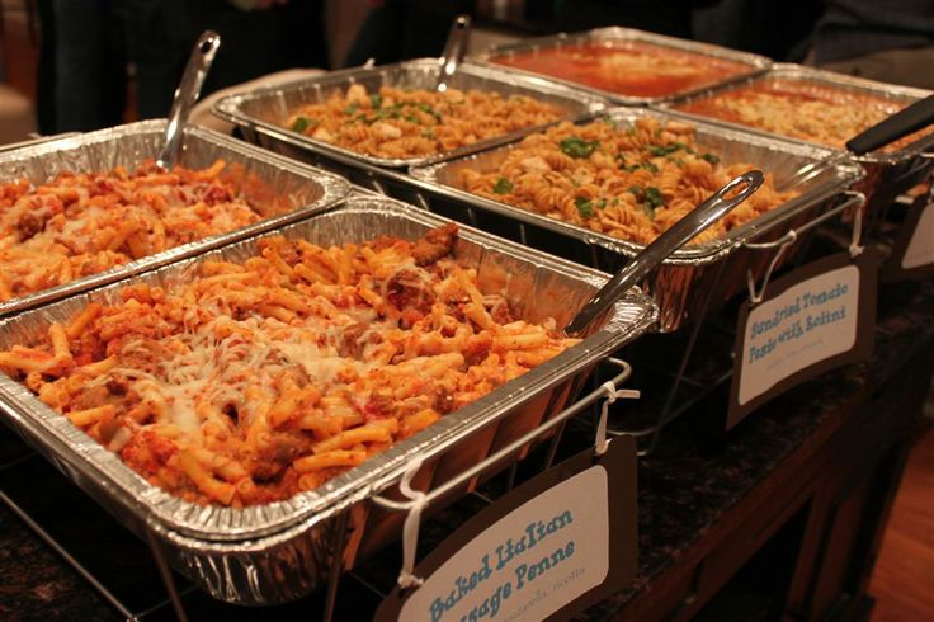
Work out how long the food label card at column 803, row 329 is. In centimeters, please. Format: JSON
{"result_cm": 17.1}
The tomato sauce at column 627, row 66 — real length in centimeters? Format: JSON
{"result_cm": 31.6}
